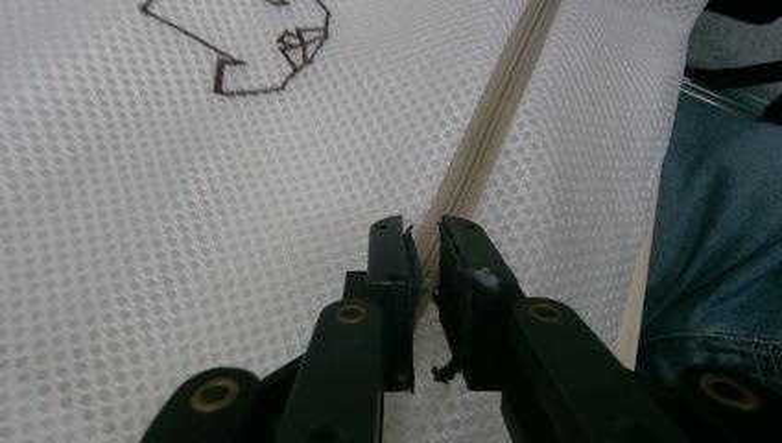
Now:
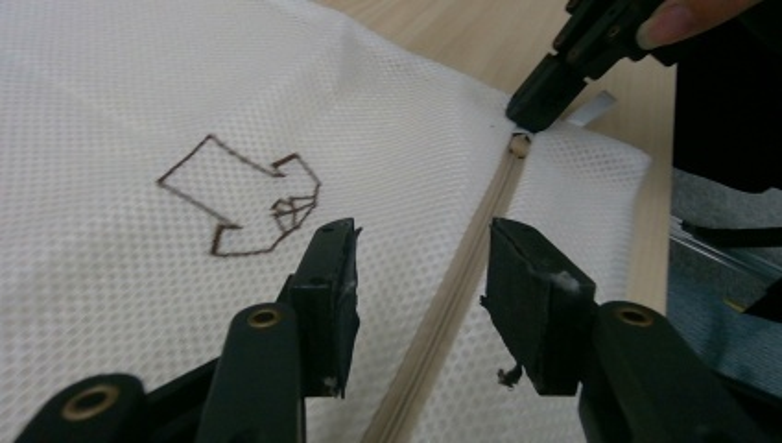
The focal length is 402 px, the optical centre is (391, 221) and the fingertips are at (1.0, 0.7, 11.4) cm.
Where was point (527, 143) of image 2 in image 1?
out of view
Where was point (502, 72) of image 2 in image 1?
out of view
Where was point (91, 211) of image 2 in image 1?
[69, 41]
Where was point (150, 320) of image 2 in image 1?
[159, 160]
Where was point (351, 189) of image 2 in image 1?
[367, 17]
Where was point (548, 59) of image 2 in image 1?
out of view
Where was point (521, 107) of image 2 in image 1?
out of view
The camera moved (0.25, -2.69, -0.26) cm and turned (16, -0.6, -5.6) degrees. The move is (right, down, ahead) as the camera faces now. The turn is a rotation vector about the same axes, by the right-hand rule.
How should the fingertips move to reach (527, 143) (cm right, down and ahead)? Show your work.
In image 1: out of view, so can't triangulate
Estimated depth ≈ 22.4 cm
Right of the camera = (x - centre x) × depth / focal length = (527 - 391) × 22.4 / 402 = 7.6 cm
Down from the camera = (y - centre y) × depth / focal length = (143 - 221) × 22.4 / 402 = -4.3 cm
Offset = (right, down, depth) - fingertips = (7.6, -4.3, 22.4) - (1.0, 0.7, 11.4) = (6.6, -5.0, 11.0) cm
Between the fingers? no
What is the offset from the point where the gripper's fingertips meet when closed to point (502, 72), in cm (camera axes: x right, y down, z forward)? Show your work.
In image 1: out of view, so can't triangulate
Estimated depth ≈ 27.8 cm
Right of the camera ≈ 7.8 cm
Down from the camera ≈ -10.4 cm
Offset = (right, down, depth) - fingertips = (7.8, -10.4, 27.8) - (1.0, 0.7, 11.4) = (6.8, -11.1, 16.4) cm
Between the fingers? no
